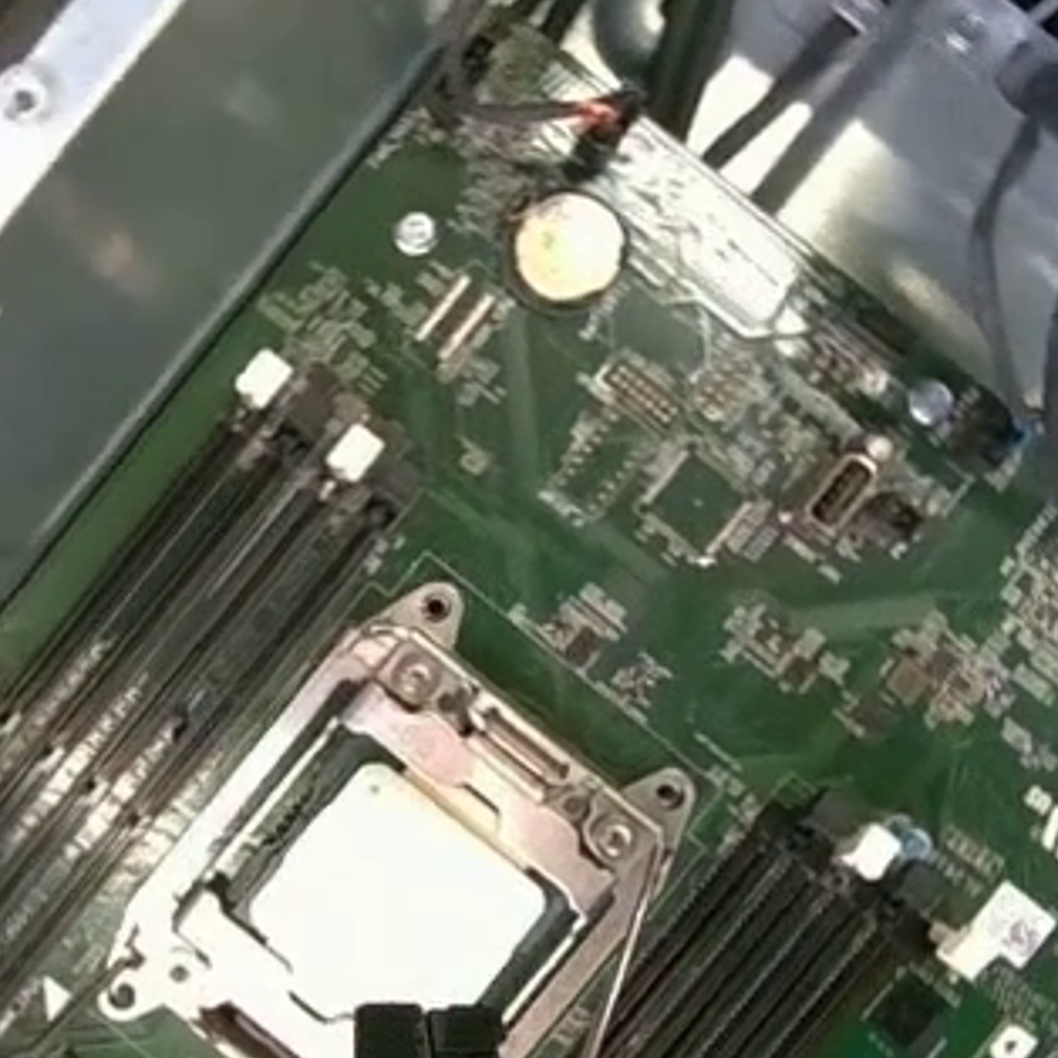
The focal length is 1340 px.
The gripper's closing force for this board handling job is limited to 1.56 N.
> i need the depth for the object seen at (554, 800)
[mm]
around 248 millimeters
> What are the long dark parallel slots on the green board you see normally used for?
They are normally used to hold memory modules.
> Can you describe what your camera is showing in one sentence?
A green computer motherboard sits inside a metal chassis, with a processor in its socket, long dark slots, a round coin-cell battery and some cables, and black gripper tips show at the bottom edge.
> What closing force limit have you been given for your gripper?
My gripper's closing force is limited to 1.56 N.
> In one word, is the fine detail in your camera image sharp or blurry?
Blurry
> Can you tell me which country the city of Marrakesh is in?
Morocco
> What's the grasp width for the pale silver cpu seen at (389, 891) in mm?
around 44 millimeters
